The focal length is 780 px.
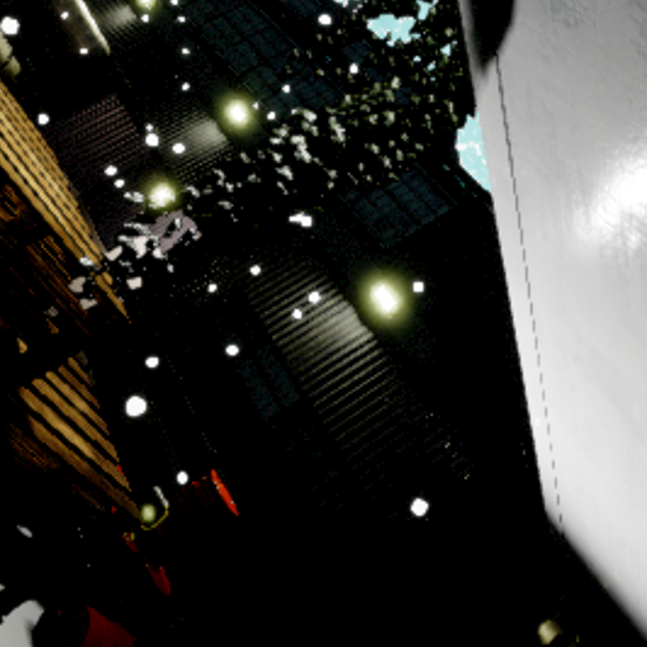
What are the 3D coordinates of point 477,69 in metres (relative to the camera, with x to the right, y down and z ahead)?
(0.80, -1.33, 3.81)

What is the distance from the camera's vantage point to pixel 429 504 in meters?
10.2

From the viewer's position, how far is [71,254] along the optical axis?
176 inches

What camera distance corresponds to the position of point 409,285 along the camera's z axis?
12.1 metres

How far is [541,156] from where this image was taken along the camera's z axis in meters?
3.77

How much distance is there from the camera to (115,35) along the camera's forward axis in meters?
18.9

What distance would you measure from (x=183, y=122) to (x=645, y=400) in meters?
13.4

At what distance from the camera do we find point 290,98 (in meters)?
15.8

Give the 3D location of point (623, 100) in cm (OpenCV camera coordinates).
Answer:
(117, -87, 283)

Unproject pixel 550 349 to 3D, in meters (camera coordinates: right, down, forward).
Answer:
(1.61, 0.15, 5.40)

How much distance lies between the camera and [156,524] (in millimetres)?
9794

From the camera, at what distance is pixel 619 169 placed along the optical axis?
10.4 ft

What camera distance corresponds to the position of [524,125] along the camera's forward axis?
12.2 feet
